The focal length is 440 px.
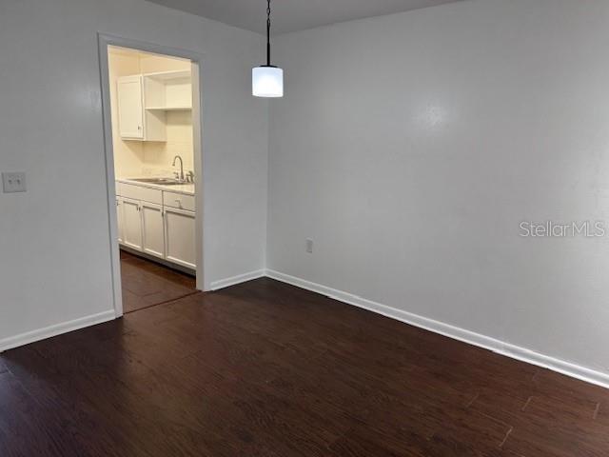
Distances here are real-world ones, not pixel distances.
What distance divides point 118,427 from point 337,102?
2.91m

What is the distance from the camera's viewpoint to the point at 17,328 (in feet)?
9.80

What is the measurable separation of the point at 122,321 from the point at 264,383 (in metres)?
1.46

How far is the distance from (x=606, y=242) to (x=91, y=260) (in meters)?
3.48

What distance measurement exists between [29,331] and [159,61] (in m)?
3.55

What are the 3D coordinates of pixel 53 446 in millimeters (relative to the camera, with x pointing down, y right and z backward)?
(1025, -1182, -2074)

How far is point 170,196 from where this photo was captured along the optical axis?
14.8ft

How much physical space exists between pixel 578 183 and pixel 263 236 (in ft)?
9.47

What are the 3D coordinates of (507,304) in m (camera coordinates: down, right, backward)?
(0.53, 1.41, -3.06)

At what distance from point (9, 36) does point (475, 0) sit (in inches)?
117

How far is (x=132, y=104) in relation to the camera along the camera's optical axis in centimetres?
537

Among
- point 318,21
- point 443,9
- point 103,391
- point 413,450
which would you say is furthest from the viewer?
point 318,21

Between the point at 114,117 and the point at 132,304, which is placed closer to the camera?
the point at 132,304

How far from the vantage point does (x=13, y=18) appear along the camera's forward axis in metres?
2.71

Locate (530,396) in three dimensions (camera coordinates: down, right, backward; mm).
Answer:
(986, 1326, -2582)

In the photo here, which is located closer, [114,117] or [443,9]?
[443,9]

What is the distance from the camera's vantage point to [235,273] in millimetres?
4430

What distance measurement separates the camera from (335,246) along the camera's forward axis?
404 centimetres

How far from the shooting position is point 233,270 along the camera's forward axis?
4.41 m

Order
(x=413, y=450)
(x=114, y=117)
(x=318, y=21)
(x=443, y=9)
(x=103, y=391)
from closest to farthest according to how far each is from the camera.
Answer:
(x=413, y=450), (x=103, y=391), (x=443, y=9), (x=318, y=21), (x=114, y=117)

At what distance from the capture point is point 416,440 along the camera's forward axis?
2178 millimetres

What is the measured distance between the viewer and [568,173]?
8.87 feet
